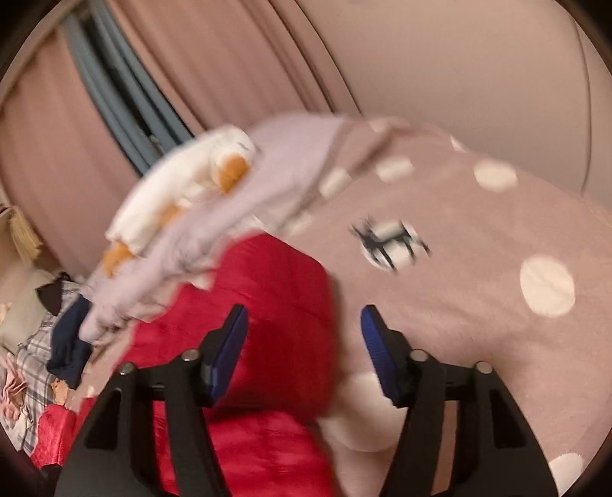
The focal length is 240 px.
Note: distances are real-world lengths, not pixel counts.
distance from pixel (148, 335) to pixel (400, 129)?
63.1cm.

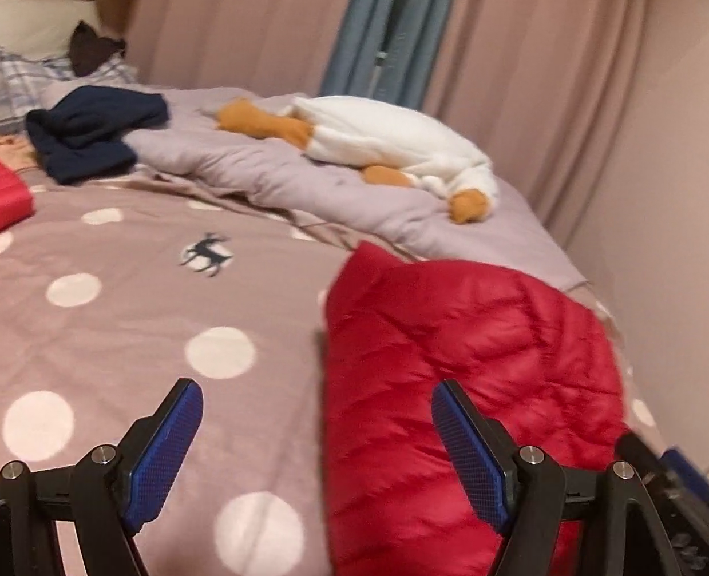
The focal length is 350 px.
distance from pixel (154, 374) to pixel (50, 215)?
37.9cm.

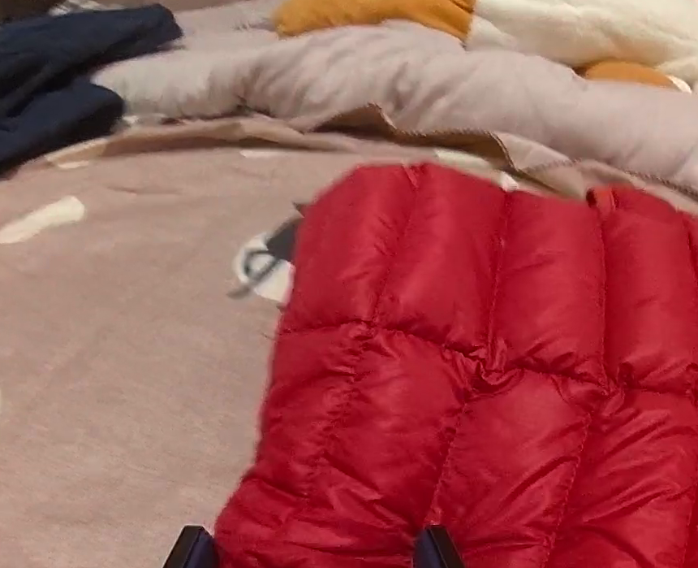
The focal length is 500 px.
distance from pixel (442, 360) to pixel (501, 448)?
2.6cm.

